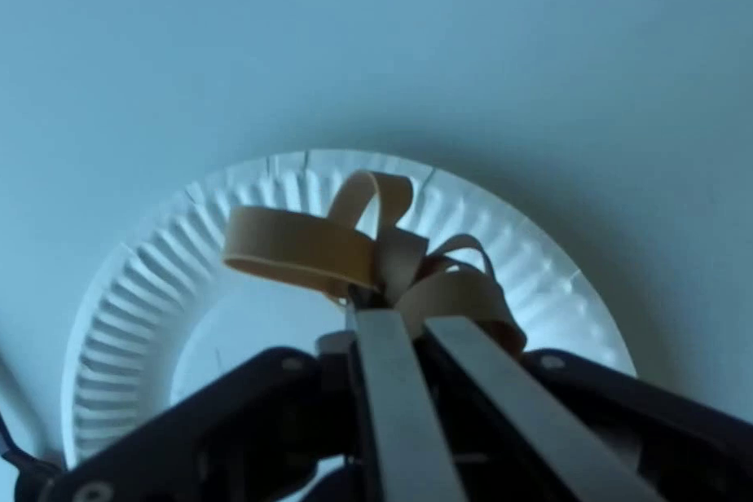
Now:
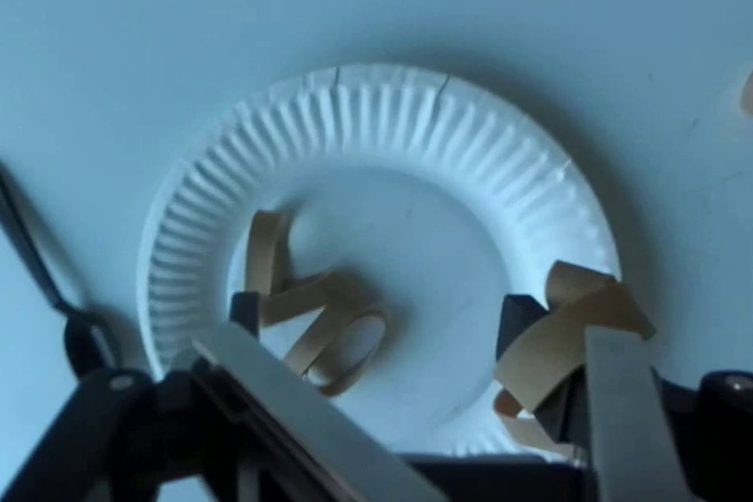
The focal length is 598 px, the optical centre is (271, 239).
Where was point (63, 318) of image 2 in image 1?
[14, 468]
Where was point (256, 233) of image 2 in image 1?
hidden
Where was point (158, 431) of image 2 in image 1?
on the gripper
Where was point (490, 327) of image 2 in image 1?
hidden
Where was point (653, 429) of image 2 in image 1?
on the gripper
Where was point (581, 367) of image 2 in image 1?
on the gripper
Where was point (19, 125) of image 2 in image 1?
out of view
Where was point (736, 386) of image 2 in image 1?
on the gripper
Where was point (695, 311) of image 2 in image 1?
out of view
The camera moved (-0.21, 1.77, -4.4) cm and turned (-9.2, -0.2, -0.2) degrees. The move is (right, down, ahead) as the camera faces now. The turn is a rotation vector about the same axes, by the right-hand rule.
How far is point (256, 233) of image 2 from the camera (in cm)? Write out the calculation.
In image 1: hidden, so can't triangulate
Estimated depth ≈ 27.7 cm
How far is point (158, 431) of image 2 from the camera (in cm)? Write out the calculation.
In image 1: it moves with the camera, so can't triangulate
Estimated depth ≈ 10.8 cm
